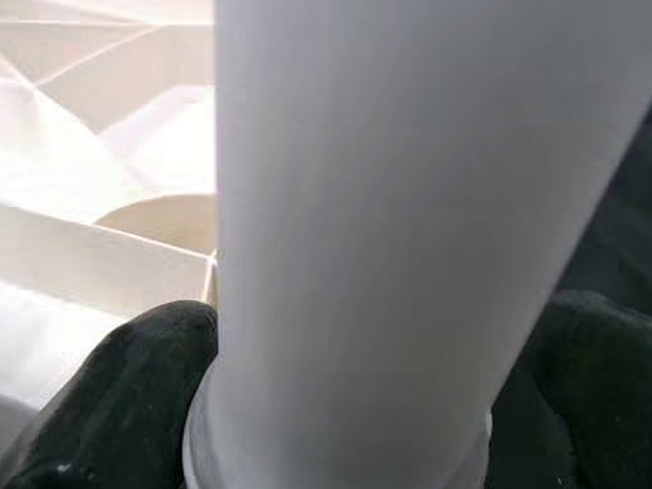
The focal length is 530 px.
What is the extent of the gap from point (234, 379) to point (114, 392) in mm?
14

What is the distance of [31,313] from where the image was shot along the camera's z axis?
14.0 cm

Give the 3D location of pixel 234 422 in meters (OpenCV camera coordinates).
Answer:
(-0.011, 0.021, 0.062)

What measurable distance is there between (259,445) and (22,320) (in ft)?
0.348

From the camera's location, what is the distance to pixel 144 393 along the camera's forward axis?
0.063 m

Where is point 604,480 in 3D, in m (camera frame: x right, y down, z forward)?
(0.037, 0.032, 0.068)

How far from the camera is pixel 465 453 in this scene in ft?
0.214

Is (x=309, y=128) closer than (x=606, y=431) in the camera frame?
Yes

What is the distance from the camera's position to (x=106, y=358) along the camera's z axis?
0.216 feet

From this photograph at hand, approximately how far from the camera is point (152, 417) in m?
0.062

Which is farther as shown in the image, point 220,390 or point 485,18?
point 220,390

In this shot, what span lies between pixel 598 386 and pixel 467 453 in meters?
0.022

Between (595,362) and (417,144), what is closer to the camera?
(417,144)

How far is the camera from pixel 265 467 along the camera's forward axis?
6.0 centimetres

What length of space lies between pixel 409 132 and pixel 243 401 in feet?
0.118

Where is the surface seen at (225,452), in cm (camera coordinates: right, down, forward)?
(-1.3, 2.6, 6.4)

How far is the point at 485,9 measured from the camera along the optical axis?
39 millimetres

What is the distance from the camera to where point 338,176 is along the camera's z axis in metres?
0.047

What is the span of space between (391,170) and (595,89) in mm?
18

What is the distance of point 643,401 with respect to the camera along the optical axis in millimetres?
65

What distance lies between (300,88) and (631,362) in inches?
2.23
